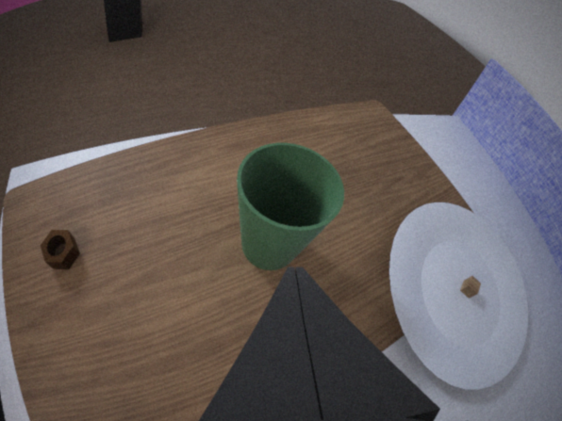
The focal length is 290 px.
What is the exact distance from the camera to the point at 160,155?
1.183ft

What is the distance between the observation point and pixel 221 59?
178.5 cm

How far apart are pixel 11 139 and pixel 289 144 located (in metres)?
1.77

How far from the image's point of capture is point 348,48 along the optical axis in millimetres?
2297

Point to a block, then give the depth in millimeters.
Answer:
(471, 286), 317 millimeters

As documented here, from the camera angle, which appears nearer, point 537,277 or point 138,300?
point 138,300

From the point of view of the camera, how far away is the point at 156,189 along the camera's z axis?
33.2 cm

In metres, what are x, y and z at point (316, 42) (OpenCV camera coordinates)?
(0.304, -1.435, 2.221)

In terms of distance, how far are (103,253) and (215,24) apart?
8.136ft

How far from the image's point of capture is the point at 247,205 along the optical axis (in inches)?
8.26

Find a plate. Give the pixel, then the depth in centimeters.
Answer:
[438,304], 31.6 centimeters

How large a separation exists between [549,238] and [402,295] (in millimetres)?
442

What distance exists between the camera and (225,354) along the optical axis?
0.25m

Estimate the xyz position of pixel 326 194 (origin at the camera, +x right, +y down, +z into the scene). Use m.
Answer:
(0.041, -0.014, 0.259)

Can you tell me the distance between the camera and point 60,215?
285 millimetres

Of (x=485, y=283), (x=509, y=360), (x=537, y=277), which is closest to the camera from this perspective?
(x=509, y=360)

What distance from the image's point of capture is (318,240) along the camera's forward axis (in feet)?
1.11

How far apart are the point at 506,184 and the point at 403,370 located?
19.16 inches

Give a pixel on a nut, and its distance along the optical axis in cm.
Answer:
(55, 244), 25.8 cm

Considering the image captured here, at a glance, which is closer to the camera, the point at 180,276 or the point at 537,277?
the point at 180,276

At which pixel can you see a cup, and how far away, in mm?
(286, 200), 305 mm
